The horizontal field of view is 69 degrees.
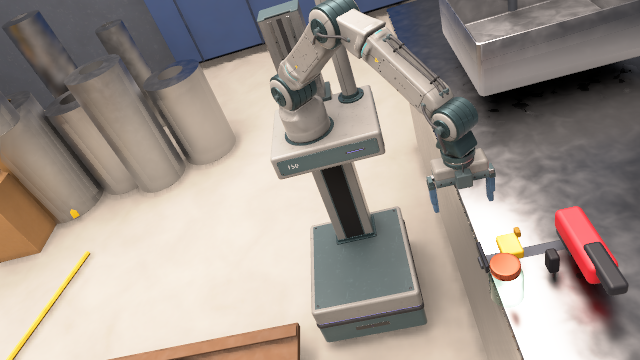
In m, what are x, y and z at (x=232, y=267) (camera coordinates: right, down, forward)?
(-0.470, 0.470, 2.497)

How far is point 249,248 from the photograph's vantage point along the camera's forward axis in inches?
101.14

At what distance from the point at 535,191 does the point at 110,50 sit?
336.1cm

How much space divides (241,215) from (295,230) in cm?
41.5

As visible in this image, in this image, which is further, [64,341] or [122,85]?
[122,85]

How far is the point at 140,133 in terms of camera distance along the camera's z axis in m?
2.995

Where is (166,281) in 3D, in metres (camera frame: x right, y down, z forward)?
(-0.846, 0.559, 2.563)

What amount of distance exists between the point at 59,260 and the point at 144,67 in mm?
1618

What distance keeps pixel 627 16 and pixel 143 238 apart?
267.1cm

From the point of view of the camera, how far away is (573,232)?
0.945 m

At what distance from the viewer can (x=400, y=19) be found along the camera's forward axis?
2.188 meters

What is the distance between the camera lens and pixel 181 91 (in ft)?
9.793

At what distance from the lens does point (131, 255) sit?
2.820 m

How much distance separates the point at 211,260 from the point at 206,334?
474 millimetres

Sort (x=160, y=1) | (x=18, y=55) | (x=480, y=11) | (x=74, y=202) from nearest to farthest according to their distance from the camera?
(x=480, y=11) → (x=74, y=202) → (x=160, y=1) → (x=18, y=55)

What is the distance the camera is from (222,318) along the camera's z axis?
7.406ft

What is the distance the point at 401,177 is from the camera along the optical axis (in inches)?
104.13

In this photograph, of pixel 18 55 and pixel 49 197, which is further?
pixel 18 55

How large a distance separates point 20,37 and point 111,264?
165.2 cm

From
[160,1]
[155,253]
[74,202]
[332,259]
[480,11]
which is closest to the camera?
[480,11]

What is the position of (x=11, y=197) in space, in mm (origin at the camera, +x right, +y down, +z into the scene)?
(-1986, 113, 2994)

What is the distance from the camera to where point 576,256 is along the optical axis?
0.932m

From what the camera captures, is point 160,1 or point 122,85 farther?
point 160,1
